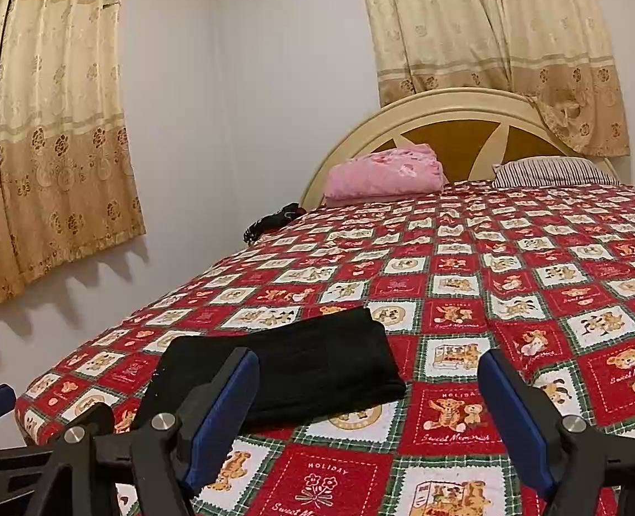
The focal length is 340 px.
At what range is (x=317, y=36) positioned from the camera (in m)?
1.85

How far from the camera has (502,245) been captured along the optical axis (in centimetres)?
63.8

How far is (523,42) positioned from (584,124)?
1.921ft

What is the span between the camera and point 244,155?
224.6 cm

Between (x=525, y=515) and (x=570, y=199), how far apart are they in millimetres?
1112

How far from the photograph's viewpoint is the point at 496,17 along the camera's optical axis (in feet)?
4.56

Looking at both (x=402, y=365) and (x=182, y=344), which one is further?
(x=182, y=344)

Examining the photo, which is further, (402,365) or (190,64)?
(190,64)

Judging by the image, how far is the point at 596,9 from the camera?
1069mm

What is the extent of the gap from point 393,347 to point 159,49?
2.09 m

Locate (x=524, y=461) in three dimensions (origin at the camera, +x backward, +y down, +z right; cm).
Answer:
(-6.3, 5.2, 5.0)

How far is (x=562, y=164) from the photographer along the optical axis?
1.25 metres

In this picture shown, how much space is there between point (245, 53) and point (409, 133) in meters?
1.31

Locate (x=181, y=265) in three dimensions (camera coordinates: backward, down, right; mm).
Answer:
(-1819, 43, -765)

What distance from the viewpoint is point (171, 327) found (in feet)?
1.89

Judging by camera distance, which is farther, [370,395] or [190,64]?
[190,64]

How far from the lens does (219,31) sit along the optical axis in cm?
207.7
